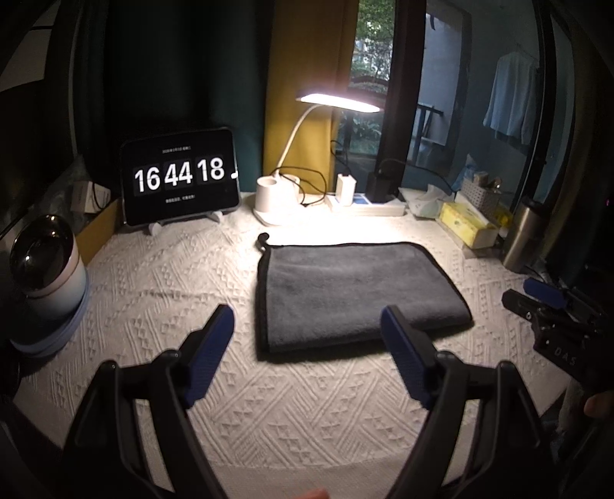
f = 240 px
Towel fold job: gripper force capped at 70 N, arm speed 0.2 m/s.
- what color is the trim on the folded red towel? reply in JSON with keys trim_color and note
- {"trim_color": "black", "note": "the folded towel is grey, not red"}
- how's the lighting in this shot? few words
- dim room, bright lamp at the back
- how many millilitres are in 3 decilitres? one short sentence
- 3 decilitres is 300 millilitres.
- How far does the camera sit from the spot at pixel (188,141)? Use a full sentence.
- The estimated depth of the spot at pixel (188,141) from the camera is 40.5 centimeters.
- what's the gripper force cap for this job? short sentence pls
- The gripper force is capped at 70 N.
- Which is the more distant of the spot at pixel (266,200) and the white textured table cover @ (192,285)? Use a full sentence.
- When the spot at pixel (266,200) and the white textured table cover @ (192,285) are compared by camera distance, the farther is the spot at pixel (266,200).
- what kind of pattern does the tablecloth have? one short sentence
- It has a raised, woven-looking geometric pattern with zigzags and diamonds.
